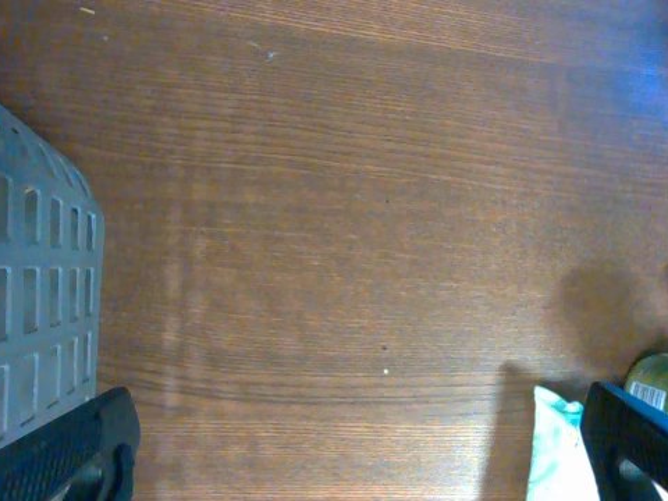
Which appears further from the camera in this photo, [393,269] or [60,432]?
[393,269]

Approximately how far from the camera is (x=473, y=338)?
12.99 inches

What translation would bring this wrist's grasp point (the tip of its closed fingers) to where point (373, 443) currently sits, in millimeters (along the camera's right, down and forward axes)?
(23, 104, 226)

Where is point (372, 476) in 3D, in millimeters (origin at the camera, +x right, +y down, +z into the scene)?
(28, 161, 320)

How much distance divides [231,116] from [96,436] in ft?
0.91

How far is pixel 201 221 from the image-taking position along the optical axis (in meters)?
0.32

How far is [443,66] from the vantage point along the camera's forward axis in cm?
34.0

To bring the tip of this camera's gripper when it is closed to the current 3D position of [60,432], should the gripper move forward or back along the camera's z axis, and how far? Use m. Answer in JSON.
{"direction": "back", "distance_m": 0.019}

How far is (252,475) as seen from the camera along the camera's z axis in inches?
12.37

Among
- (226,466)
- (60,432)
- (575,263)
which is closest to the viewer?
(60,432)

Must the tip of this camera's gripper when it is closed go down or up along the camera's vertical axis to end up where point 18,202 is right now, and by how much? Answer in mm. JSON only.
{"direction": "up", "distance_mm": 54}

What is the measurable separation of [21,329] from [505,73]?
34.8cm

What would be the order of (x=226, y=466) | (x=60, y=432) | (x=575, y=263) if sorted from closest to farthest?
(x=60, y=432) → (x=226, y=466) → (x=575, y=263)

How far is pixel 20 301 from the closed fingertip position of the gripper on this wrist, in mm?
175

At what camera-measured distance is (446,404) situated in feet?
1.07

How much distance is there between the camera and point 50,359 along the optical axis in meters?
0.23

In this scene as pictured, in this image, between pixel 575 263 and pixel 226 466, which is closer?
pixel 226 466

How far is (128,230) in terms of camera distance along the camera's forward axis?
1.040ft

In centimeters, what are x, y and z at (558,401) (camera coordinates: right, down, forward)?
(15.7, 10.6, 30.5)

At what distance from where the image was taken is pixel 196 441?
31.3 cm

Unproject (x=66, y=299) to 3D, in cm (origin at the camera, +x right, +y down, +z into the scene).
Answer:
(-14.4, 2.7, 25.3)

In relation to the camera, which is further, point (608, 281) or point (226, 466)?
point (608, 281)

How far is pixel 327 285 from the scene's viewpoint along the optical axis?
1.065 feet

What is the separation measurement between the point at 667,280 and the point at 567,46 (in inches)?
8.04

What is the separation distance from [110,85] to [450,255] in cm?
26.9

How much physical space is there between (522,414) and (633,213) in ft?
0.60

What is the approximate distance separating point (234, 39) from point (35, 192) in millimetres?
182
